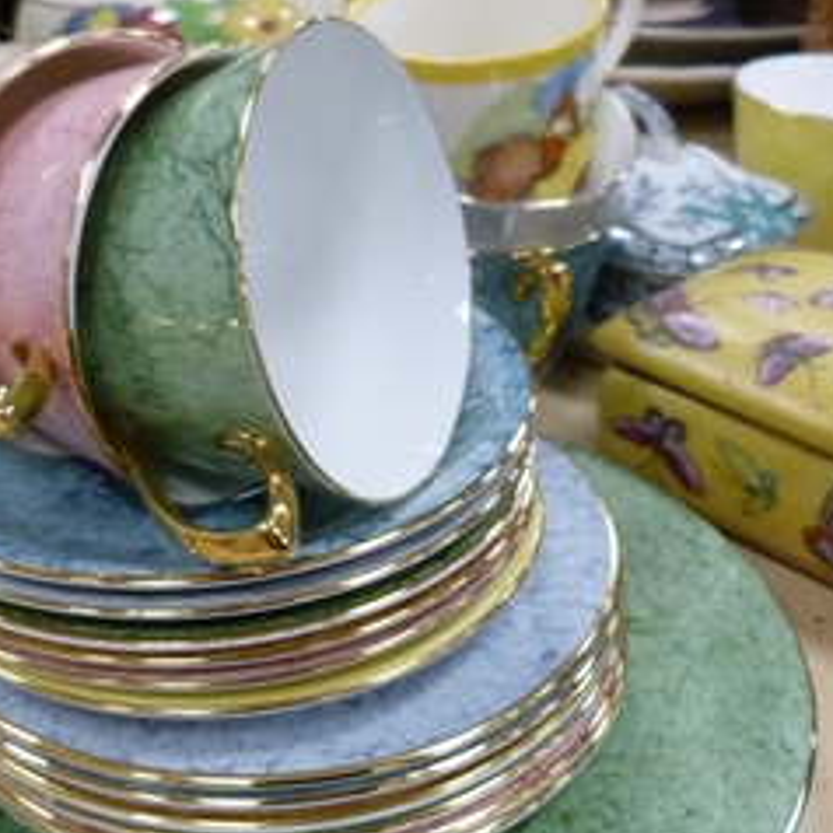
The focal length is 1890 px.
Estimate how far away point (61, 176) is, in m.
0.363
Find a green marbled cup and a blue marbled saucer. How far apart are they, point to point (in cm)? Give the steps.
Green marbled cup: pixel (278, 288), depth ≈ 40.2 cm
Blue marbled saucer: pixel (379, 712), depth ≈ 38.5 cm
Offset across the image ≈ 9.2 cm
Depth offset = 40.2 − 38.5 = 1.7 cm
Total distance = √(offset across the image² + depth offset²) = √(9.2² + 1.7²) = 9.4 cm
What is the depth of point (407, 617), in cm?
37.8
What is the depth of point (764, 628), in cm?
44.5
